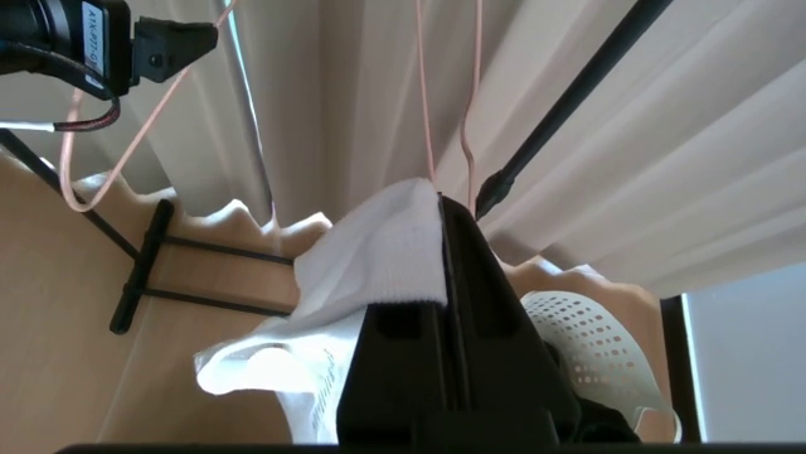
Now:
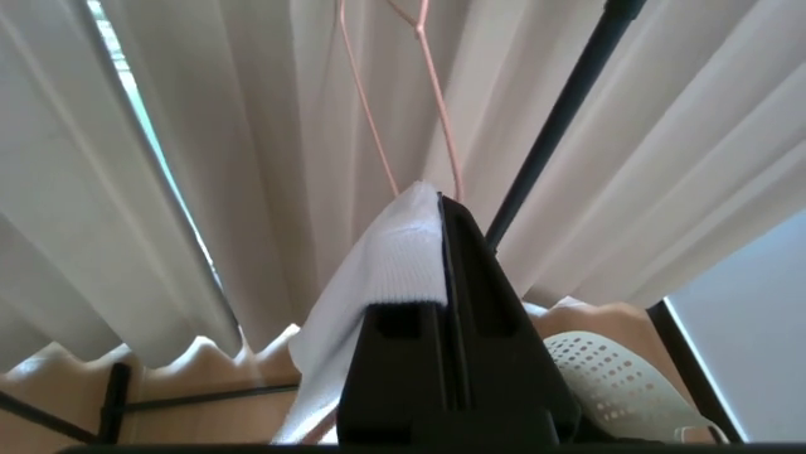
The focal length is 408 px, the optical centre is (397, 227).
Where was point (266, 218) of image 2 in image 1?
[315, 101]
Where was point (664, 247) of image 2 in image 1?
[698, 243]
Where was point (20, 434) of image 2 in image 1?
[81, 234]
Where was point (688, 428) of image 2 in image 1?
[649, 409]
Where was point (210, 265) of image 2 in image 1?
[257, 132]
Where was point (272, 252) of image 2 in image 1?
[315, 136]
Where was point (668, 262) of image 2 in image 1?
[697, 259]
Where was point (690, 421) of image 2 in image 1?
[654, 404]
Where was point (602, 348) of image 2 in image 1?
[598, 318]
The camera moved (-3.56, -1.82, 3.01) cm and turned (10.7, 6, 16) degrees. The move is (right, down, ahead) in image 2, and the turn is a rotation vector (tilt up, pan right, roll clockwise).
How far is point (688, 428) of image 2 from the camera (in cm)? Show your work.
Same point in image 1: (649, 409)
Lens distortion: small
Corrected for the turn = (649, 409) rotated by (-10.7, -6, -16) degrees = (663, 416)
Shift in x = 663 − 688 = -25 px
Pixels from centre = 663 − 397 = 266 px
Depth = (focal length × move right − pixels from centre × move ahead) / shift = (408 × (-3.56) − 266 × 3.01) / (-25) = (-1452.48 − 800.66) / (-25) = -2253.14 / (-25) = 90.1 cm
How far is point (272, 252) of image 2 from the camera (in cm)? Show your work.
Same point in image 1: (315, 136)
Lens distortion: small
Corrected for the turn = (315, 136) rotated by (-10.7, -6, -16) degrees = (260, 243)
Shift in x = 260 − 272 = -12 px
Pixels from centre = 260 − 397 = -137 px
Depth = (focal length × move right − pixels from centre × move ahead) / shift = (408 × (-3.56) − (-137) × 3.01) / (-12) = (-1452.48 − (-412.37)) / (-12) = -1040.11 / (-12) = 86.7 cm
